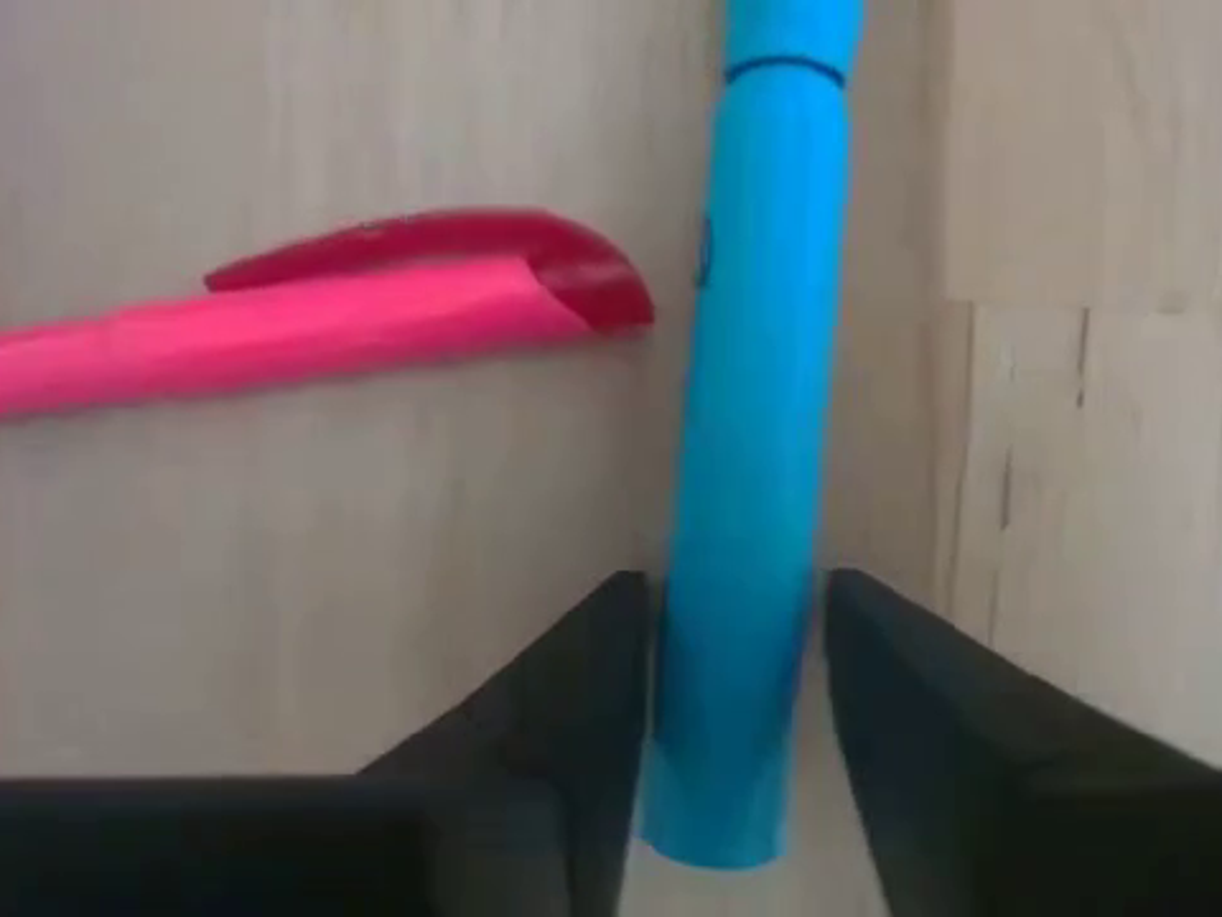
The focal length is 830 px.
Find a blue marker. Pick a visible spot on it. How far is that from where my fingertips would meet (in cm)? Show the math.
Where the fingertips would meet: pixel (742, 605), depth ≈ 10.9 cm
Blue marker: pixel (744, 383), depth ≈ 9.3 cm
Ahead = object depth - fingertip depth = 9.3 - 10.9 = -1.6 cm
Right of the fingertips ≈ -0.1 cm
Down from the fingertips ≈ -2.8 cm
Distance = sqrt(ahead^2 + right^2 + down^2) = sqrt((-1.6)^2 + (-0.1)^2 + (-2.8)^2) = 3.2 cm
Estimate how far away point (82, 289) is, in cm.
10.4
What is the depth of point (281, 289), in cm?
9.5
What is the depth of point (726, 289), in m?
0.094
